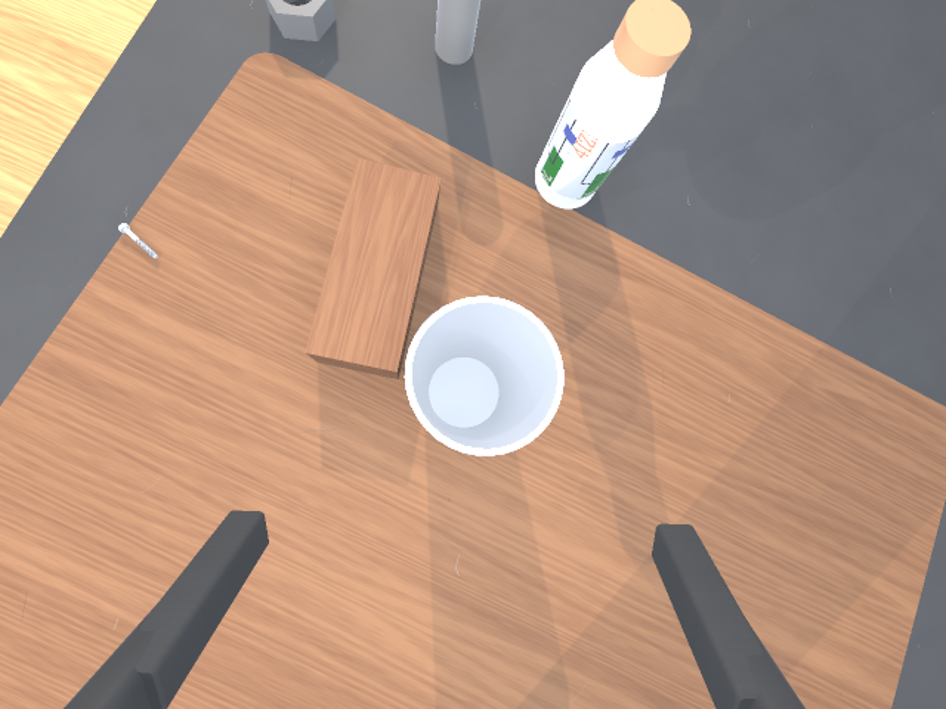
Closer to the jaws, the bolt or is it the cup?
The cup.

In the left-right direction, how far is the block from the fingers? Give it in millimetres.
Left: 59 millimetres.

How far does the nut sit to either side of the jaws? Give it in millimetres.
Left: 118 millimetres.

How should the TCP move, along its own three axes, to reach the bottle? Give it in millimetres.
Right: 64 millimetres, then up: 108 millimetres, then forward: 180 millimetres.

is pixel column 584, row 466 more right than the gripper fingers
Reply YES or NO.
YES.

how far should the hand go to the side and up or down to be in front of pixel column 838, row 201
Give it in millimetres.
Right: 265 millimetres, then up: 57 millimetres.

